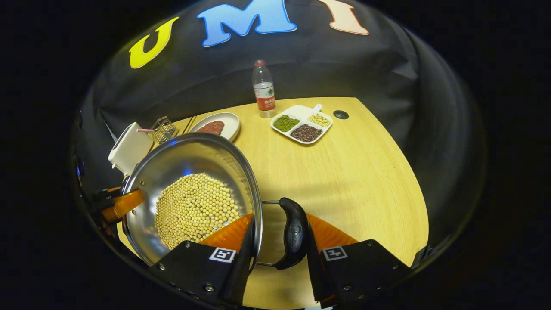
**Distance of the spot at pixel (267, 85) from the lens? (in centimetres) Answer in a sentence.**
The z-distance from the camera to the spot at pixel (267, 85) is 35.5 cm.

**Where in the image can you see a yellow wooden table?**
(344, 172)

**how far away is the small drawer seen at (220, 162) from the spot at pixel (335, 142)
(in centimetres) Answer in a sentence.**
I can't answer that: there isn't a small drawer in the photo.

